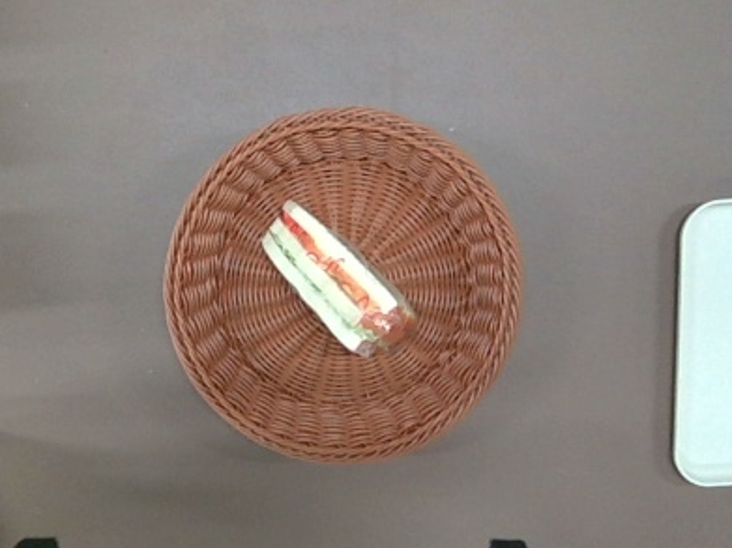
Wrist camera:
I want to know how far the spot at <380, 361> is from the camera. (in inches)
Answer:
Its depth is about 24.3 inches.
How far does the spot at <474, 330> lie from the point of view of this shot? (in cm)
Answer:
59.5 centimeters or so.
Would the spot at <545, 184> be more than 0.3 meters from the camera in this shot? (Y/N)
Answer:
Y
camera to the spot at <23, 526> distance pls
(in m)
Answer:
0.639 meters, roughly.
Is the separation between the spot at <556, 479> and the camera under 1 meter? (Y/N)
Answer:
Y
